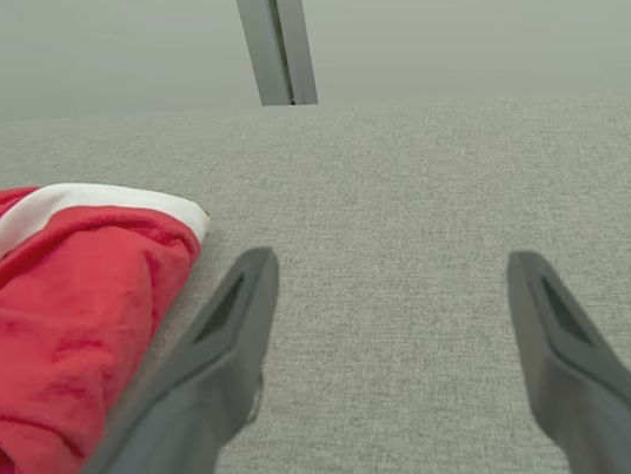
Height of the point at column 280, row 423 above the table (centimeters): 0.0
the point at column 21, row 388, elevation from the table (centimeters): 4.2
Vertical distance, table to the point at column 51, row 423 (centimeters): 3.5
